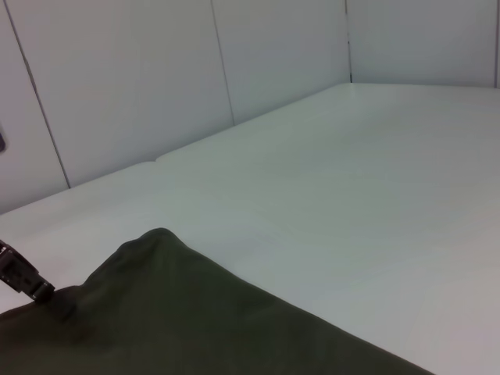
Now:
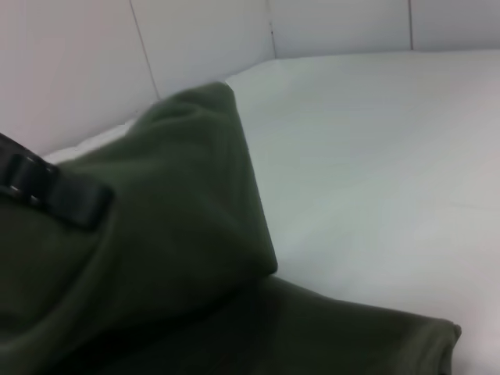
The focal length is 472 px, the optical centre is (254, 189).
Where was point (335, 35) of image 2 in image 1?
[415, 65]
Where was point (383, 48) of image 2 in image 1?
[465, 82]
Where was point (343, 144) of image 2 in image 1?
[417, 191]
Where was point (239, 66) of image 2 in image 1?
[313, 89]
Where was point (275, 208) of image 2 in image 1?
[344, 256]
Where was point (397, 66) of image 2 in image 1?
[479, 105]
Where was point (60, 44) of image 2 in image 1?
[148, 64]
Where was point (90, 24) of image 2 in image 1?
[176, 46]
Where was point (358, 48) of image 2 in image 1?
[438, 80]
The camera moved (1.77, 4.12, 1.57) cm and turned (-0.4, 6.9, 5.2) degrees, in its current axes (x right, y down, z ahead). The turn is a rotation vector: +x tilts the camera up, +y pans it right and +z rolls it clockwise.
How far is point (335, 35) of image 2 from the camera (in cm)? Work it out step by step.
Match in image 1: (415, 65)
Lens distortion: small
With the camera's turn undone = (415, 65) rotated by (0.4, -6.9, -5.2) degrees = (343, 54)
Disparity in y = 54 - 35 = 19 px
Pixels from centre = 54 - 189 = -135 px
Depth = (focal length * move down - pixels from centre * move ahead) / disparity = (472 * 4.12 - (-135) * 1.57) / 19 = (1944.64 - (-211.95)) / 19 = 2156.59 / 19 = 113.5 cm
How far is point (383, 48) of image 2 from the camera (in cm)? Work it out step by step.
Match in image 1: (465, 82)
Lens distortion: small
With the camera's turn undone = (465, 82) rotated by (0.4, -6.9, -5.2) degrees = (390, 68)
Disparity in y = 68 - 48 = 20 px
Pixels from centre = 68 - 189 = -121 px
Depth = (focal length * move down - pixels from centre * move ahead) / disparity = (472 * 4.12 - (-121) * 1.57) / 20 = (1944.64 - (-189.97)) / 20 = 2134.61 / 20 = 106.7 cm
